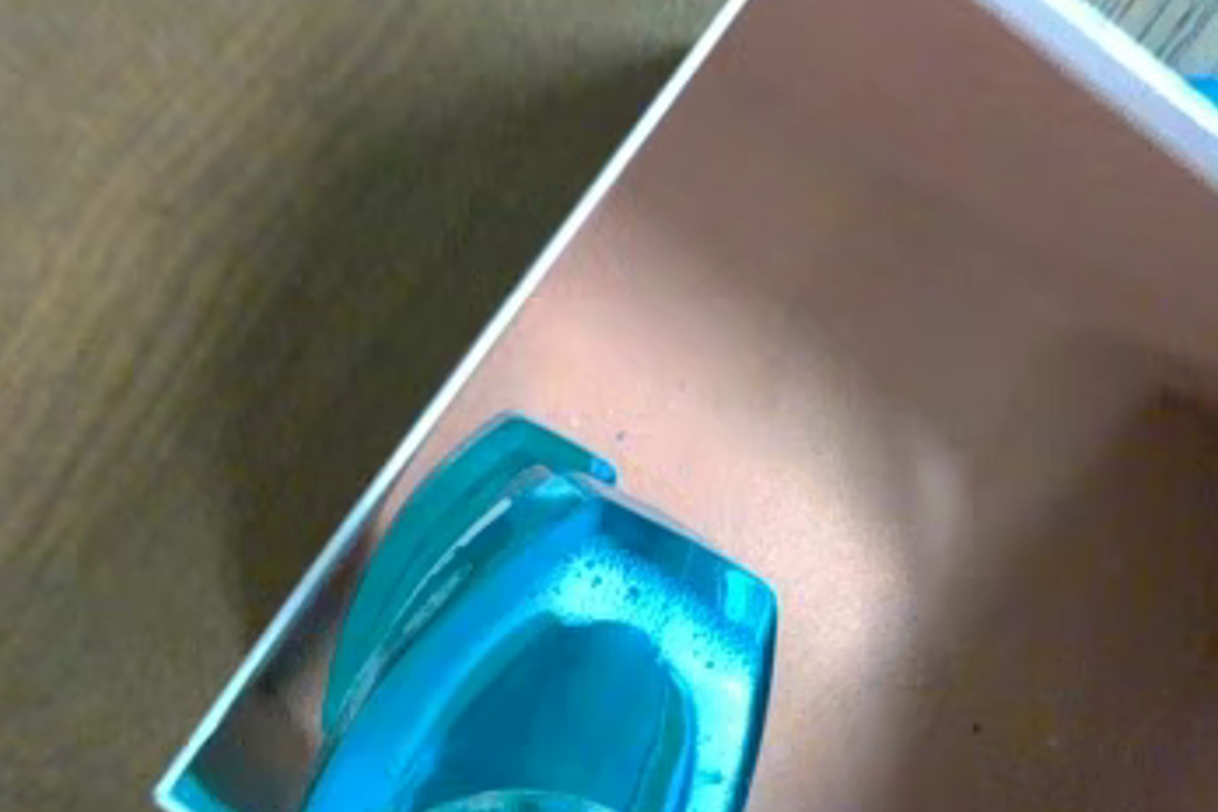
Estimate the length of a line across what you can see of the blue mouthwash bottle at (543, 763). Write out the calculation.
Actual size ≈ 4.0 cm
Opposite edges: (320, 762), (751, 765)
Apparent size = √((751 − 320)² + (765 − 762)²) = 431 px
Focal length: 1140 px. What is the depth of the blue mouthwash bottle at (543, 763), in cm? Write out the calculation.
Distance = focal length × actual size / apparent size = 1140 × 4.0 / 431 = 10.6 cm
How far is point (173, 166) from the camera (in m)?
0.267
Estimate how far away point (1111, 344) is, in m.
0.277
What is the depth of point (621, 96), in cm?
27.3
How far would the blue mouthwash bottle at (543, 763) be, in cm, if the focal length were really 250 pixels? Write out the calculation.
Distance = focal length × actual size / apparent size = 250 × 4.0 / 431 = 2.3 cm
